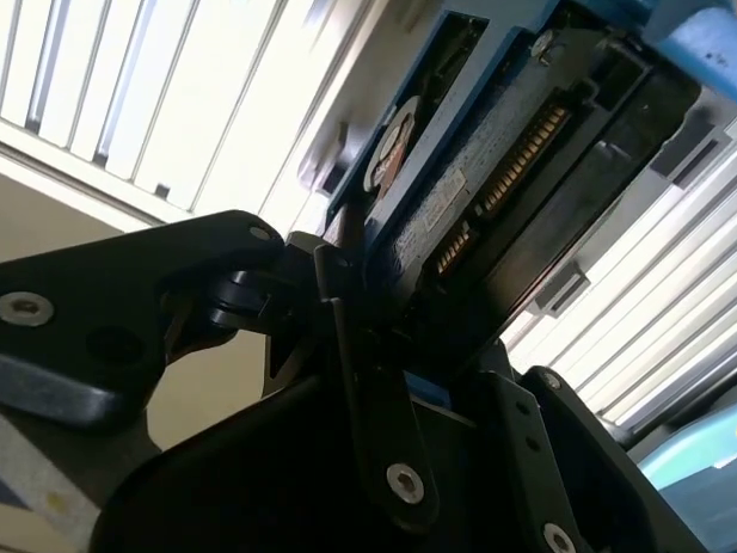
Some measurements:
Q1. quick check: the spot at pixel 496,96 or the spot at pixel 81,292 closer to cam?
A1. the spot at pixel 81,292

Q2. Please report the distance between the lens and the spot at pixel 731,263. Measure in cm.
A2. 33.2 centimeters

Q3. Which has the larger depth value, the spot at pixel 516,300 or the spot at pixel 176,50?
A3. the spot at pixel 176,50

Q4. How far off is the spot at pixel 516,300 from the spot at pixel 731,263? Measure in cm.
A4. 32.2 centimeters

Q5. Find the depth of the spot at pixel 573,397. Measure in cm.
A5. 11.5 centimeters

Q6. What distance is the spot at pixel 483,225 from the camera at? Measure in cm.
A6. 10.3 centimeters

